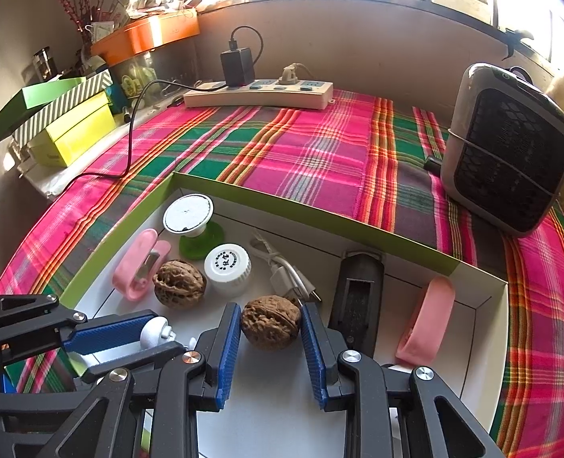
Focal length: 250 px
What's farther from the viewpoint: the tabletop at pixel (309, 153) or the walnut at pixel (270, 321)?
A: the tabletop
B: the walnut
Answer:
A
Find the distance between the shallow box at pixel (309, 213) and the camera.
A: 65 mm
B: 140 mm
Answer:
B
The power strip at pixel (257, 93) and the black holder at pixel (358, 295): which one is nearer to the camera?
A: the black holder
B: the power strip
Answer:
A
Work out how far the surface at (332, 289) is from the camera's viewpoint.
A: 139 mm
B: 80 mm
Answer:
A
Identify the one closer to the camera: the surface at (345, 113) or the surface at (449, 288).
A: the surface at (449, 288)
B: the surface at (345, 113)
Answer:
A
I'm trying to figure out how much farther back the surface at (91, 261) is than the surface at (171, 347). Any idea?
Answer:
24 mm
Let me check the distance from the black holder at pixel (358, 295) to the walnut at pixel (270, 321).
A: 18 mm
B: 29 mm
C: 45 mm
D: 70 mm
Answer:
C
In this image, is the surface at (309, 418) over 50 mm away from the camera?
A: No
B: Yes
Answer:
B
